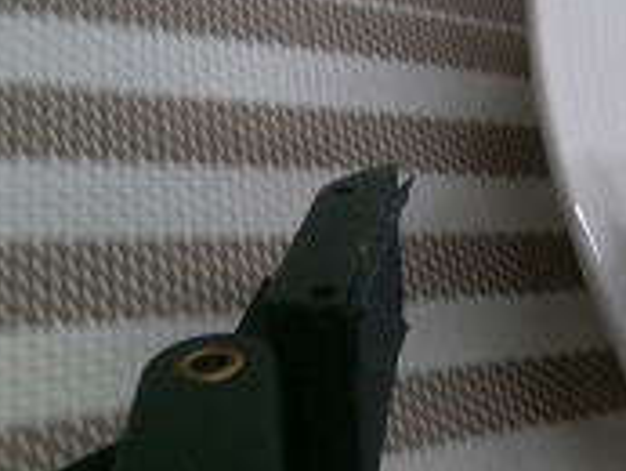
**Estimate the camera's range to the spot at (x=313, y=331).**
Around 2.8 inches

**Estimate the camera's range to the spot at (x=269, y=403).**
Around 2.6 inches

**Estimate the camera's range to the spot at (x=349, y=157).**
Around 5.1 inches

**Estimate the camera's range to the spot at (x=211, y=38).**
Around 5.0 inches

